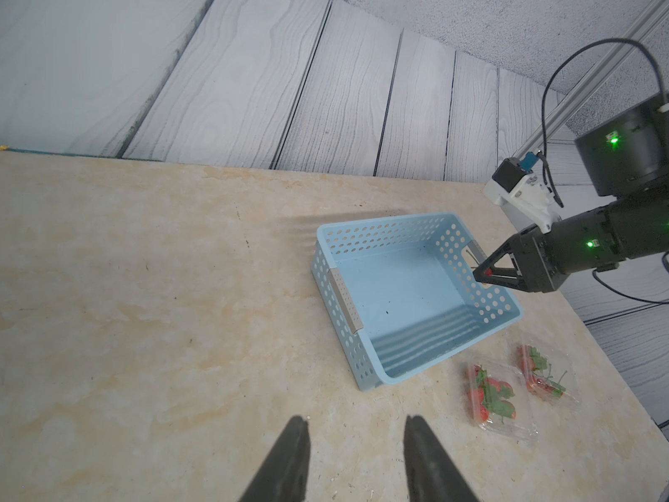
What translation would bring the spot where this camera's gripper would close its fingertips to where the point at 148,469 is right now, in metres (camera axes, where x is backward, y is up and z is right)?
(-0.162, -0.131, -0.172)

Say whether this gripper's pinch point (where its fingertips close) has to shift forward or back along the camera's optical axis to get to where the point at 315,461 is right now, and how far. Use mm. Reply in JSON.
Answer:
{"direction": "forward", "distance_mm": 205}

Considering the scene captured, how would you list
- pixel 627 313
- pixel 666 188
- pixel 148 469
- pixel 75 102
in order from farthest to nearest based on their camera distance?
pixel 627 313, pixel 75 102, pixel 148 469, pixel 666 188

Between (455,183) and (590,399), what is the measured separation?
51.3cm

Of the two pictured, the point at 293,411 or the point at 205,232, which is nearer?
the point at 293,411

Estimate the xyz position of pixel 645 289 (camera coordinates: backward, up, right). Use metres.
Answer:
(-0.557, -0.075, 0.652)

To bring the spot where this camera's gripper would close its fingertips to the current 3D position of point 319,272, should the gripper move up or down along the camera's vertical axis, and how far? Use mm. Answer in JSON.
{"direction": "up", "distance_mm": 25}

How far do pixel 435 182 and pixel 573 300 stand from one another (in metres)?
0.429

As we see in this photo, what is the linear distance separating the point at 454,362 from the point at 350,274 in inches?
8.19

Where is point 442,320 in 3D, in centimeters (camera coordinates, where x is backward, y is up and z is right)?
(-45.8, -10.8, 18.0)

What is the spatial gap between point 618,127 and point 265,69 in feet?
1.361

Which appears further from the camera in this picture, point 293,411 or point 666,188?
point 293,411

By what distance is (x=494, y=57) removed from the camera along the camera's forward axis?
1.813 ft

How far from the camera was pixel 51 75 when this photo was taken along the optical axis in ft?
1.146

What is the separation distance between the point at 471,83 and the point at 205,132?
521 millimetres

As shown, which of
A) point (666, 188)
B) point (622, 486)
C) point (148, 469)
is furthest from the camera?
point (622, 486)

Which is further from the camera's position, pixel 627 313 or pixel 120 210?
pixel 627 313

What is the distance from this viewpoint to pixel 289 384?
0.332 m

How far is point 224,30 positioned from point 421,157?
0.450 m

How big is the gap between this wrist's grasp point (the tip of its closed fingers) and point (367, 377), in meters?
0.253

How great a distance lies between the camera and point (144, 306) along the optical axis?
1.076 ft

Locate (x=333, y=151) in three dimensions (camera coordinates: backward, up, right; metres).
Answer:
(-0.560, 0.182, -0.001)

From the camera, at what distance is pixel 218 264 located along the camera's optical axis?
38.8 cm

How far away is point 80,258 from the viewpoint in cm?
33.4

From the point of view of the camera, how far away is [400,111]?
55.8 centimetres

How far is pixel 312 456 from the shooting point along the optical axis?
299 millimetres

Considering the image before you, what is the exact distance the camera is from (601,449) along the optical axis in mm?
438
